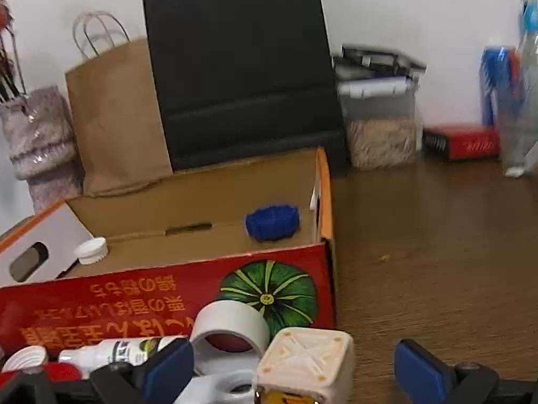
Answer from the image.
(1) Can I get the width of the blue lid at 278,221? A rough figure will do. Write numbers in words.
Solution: Two inches
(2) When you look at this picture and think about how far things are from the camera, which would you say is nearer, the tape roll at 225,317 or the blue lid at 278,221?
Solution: The tape roll
